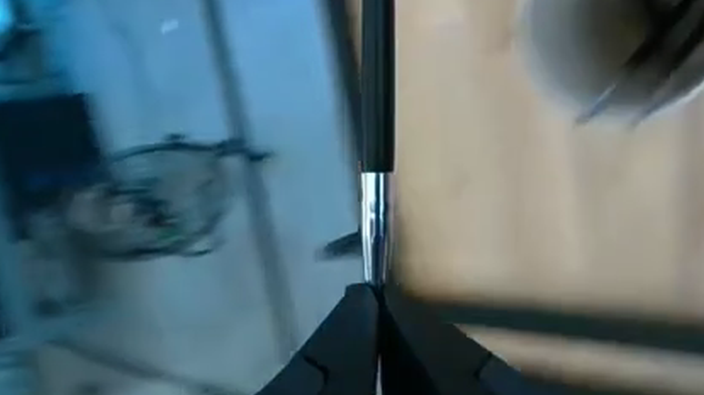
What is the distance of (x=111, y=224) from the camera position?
1.780m

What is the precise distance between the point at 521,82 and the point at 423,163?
0.337 feet

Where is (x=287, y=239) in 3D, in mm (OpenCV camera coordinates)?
(-227, 149, 1896)

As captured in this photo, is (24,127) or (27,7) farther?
(27,7)

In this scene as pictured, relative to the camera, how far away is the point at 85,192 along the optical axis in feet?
5.739

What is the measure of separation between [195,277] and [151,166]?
0.772m

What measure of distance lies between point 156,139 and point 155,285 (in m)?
0.762

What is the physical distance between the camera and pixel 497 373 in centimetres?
6.9

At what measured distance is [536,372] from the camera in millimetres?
424

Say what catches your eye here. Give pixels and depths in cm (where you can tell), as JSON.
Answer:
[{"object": "thin dark brush", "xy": [374, 73], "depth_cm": 10.2}, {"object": "silver ferrule", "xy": [372, 234]}, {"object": "dark handle", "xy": [374, 39]}, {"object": "white cup", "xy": [640, 5], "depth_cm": 25.5}]

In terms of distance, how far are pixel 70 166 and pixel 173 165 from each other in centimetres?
108.6

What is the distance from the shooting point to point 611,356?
1.250ft

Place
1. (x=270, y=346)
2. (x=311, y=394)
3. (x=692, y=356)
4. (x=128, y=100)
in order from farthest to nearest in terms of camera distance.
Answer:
(x=128, y=100), (x=270, y=346), (x=692, y=356), (x=311, y=394)

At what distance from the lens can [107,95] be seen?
8.175ft

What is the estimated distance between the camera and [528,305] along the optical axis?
1.385 ft

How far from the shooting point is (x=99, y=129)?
262.4cm

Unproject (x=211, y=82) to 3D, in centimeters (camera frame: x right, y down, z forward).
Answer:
(-51.2, -41.5, 196.8)

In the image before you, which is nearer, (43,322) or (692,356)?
(692,356)
